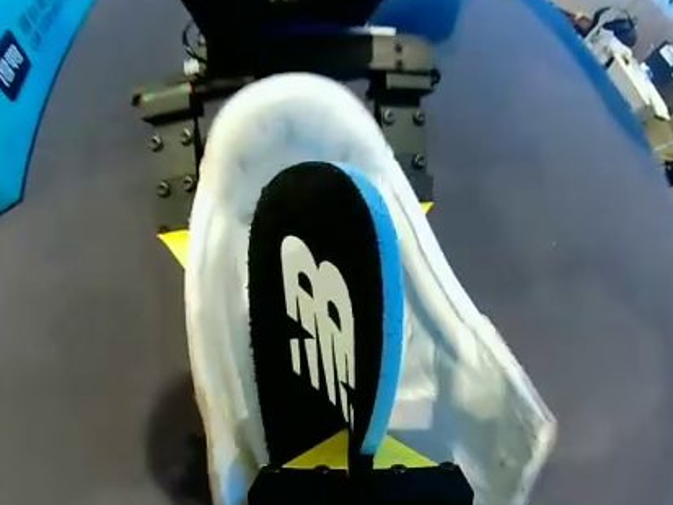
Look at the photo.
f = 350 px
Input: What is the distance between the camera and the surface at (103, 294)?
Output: About 17.6 cm from the camera.
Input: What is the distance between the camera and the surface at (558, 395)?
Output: About 17.7 cm from the camera.
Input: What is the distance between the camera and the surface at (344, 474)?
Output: About 7.5 cm from the camera.
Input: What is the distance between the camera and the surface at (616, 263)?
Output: About 21.3 cm from the camera.
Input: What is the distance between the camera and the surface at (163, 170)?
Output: About 13.2 cm from the camera.
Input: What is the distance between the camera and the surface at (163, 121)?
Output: About 12.9 cm from the camera.
